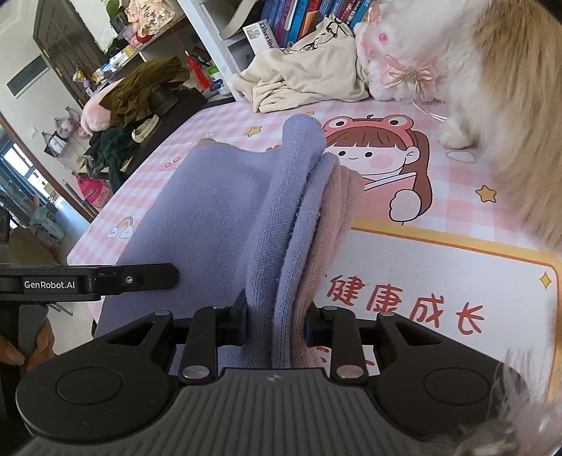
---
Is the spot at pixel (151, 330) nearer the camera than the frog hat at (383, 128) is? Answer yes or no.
Yes.
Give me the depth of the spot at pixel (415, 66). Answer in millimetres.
287
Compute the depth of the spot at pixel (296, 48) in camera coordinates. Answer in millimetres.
459
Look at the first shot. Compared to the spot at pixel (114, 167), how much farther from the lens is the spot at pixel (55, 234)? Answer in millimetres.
2232
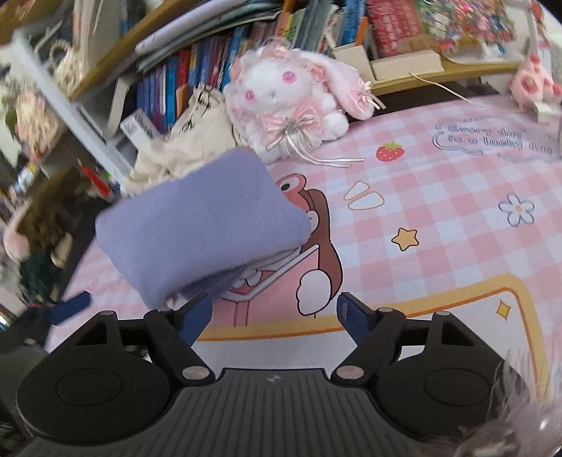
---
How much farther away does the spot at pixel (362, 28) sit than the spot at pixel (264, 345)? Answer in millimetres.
76
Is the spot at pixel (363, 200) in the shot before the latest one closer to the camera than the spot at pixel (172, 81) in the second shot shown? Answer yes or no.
Yes.
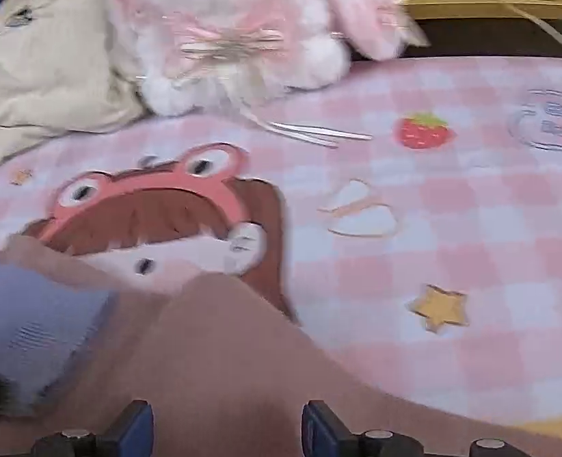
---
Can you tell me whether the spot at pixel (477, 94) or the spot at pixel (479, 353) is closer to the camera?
spot at pixel (479, 353)
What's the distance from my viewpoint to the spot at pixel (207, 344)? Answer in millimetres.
160
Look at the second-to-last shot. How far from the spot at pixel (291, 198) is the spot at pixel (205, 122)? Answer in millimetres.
242
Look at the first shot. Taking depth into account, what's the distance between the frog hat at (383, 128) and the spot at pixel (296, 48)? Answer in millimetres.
300
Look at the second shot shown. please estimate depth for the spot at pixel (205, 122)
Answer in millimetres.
435
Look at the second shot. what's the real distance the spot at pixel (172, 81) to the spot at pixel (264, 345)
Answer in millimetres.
508
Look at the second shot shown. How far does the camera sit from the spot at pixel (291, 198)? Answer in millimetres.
324
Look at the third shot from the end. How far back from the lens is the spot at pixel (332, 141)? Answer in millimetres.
350
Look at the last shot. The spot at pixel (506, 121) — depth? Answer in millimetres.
319
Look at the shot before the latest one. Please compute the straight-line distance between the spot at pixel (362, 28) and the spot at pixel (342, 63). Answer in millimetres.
74
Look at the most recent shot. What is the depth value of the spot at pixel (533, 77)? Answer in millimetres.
357
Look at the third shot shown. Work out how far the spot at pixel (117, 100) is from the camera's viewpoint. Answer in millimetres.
368
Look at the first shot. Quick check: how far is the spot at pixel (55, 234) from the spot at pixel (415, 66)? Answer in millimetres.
4289
